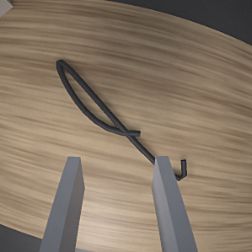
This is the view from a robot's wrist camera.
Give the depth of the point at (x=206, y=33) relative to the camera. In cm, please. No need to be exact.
Looking through the camera, the point at (x=206, y=33) is about 16 centimetres away.
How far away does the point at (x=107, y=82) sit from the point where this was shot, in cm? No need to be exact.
From where the picture was taken, the point at (x=107, y=82) is about 15 centimetres away.
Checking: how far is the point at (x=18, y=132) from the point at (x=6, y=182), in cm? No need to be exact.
The direct distance between the point at (x=18, y=132) and the point at (x=6, y=182) works out to 5 centimetres.
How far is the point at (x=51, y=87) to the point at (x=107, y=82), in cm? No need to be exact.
The 3D distance between the point at (x=51, y=87) and the point at (x=107, y=82) comes to 5 centimetres.
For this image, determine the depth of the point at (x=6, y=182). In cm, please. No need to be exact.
The distance between the lens and the point at (x=6, y=182) is 15 centimetres.
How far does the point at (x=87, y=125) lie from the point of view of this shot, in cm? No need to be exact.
Looking through the camera, the point at (x=87, y=125) is about 16 centimetres away.
